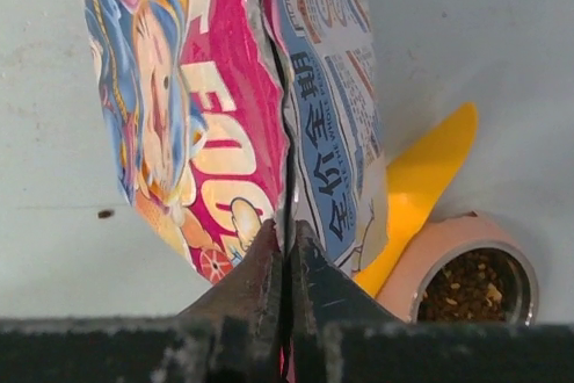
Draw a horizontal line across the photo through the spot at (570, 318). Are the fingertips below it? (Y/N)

N

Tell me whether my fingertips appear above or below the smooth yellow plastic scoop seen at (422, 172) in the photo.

below

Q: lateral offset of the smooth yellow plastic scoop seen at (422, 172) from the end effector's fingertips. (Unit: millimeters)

111 millimeters right

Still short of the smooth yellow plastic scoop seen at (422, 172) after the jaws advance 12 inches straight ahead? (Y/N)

N

